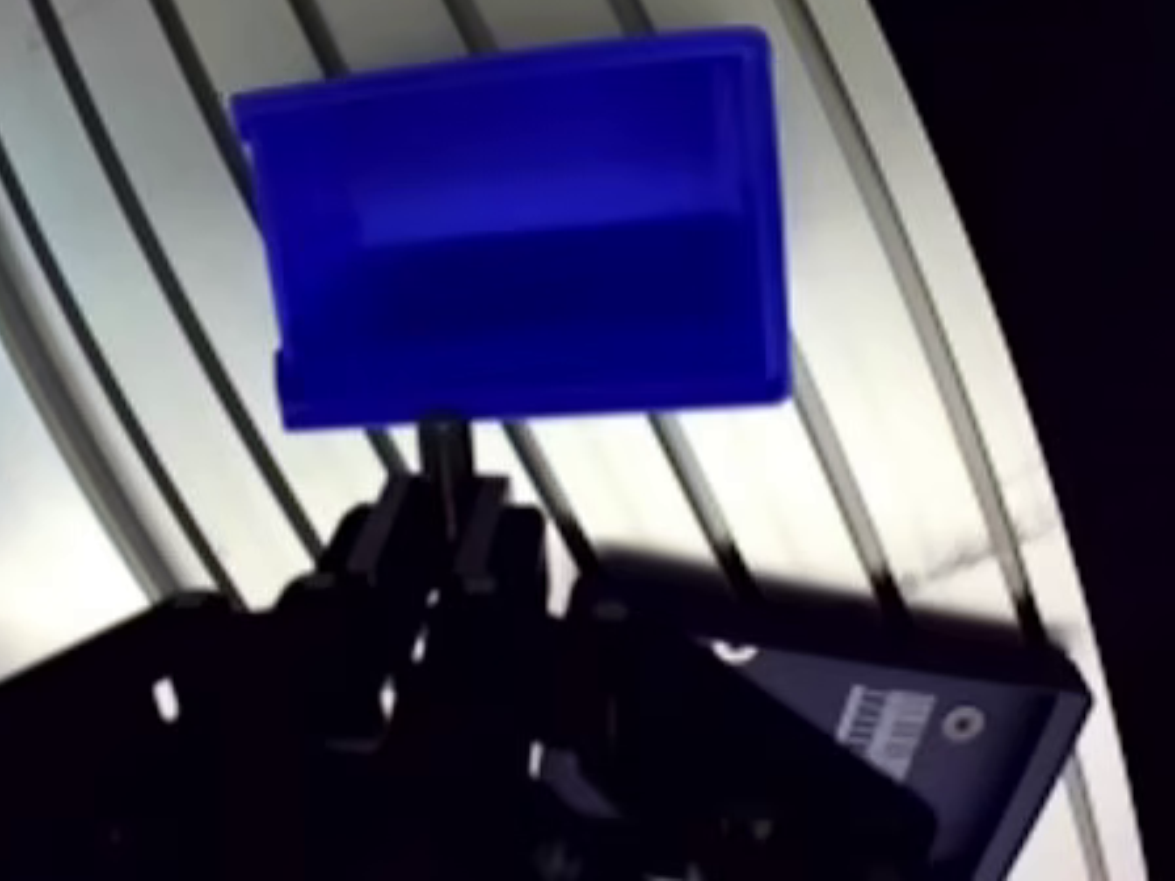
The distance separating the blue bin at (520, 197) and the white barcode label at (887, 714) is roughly 24.6 centimeters.
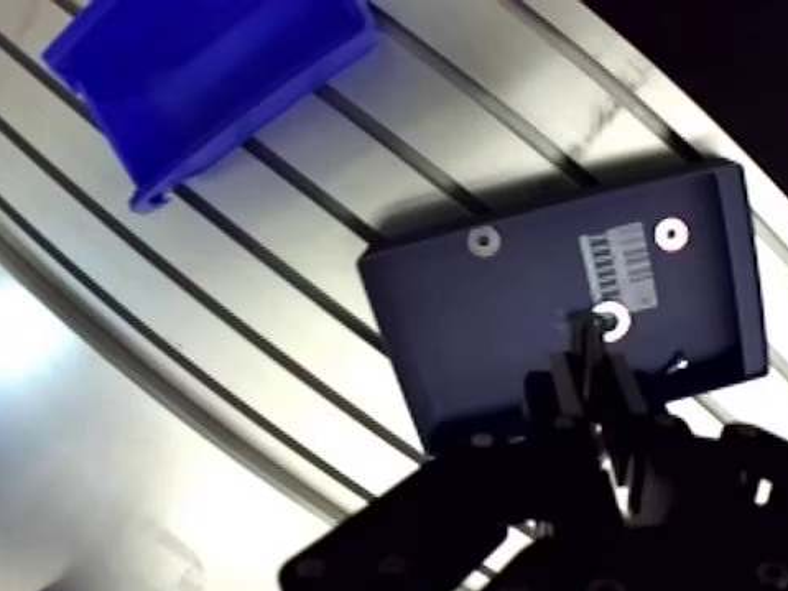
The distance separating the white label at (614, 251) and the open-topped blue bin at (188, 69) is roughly 26.6 centimeters.
